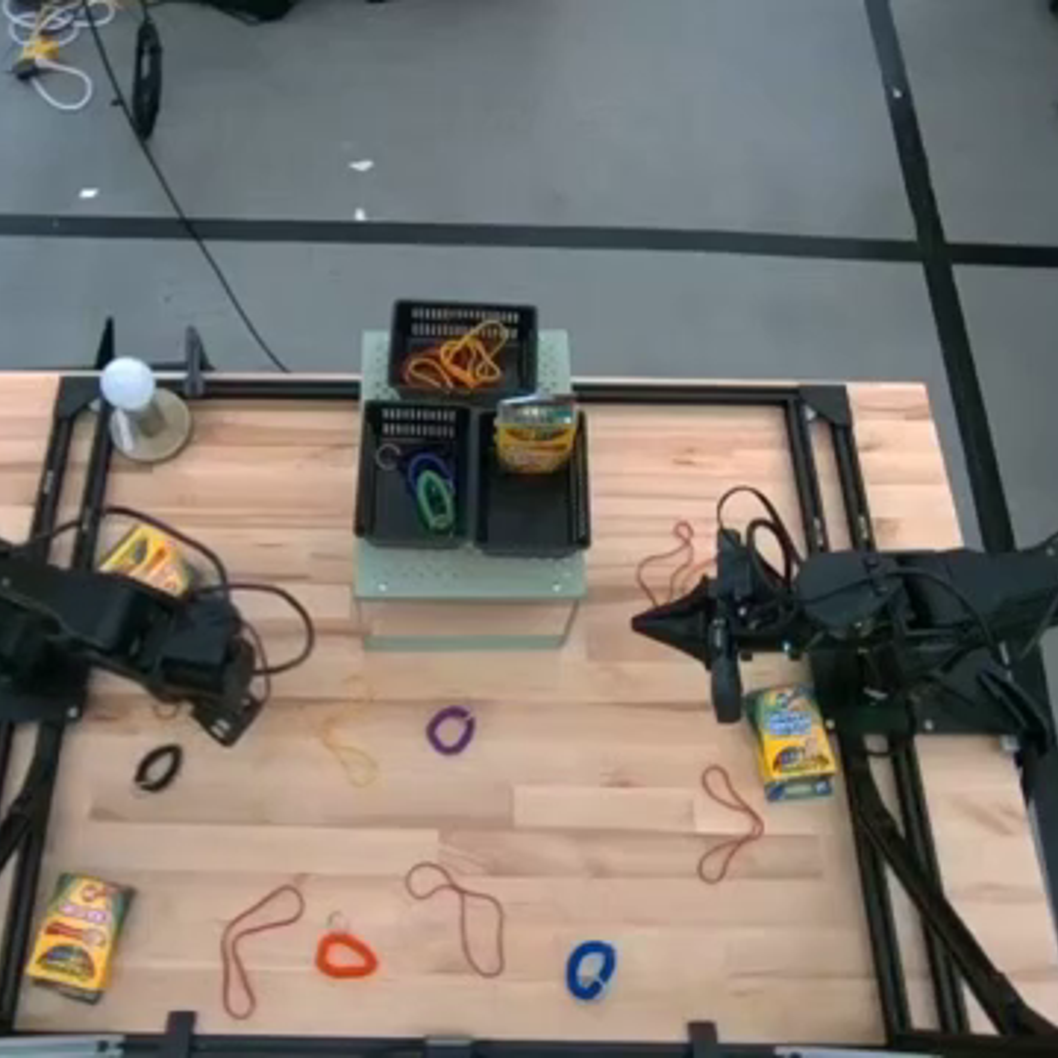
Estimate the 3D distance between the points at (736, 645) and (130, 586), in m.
0.53
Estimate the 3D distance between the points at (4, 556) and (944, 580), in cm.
75.7
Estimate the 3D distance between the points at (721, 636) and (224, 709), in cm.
47.7
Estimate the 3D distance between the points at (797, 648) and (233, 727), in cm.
52.8
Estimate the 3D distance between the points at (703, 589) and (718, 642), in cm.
4.9
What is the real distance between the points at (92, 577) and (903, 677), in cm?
75.1
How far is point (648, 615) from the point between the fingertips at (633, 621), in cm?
1.6
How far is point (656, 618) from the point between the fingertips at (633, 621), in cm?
2.2
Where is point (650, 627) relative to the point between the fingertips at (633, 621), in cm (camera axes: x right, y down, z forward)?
1.2, 0.3, -1.9
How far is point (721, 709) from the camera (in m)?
0.79
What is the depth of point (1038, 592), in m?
0.75
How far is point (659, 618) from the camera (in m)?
0.87
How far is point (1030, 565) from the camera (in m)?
0.76
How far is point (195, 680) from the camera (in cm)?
82.4
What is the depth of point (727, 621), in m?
0.82
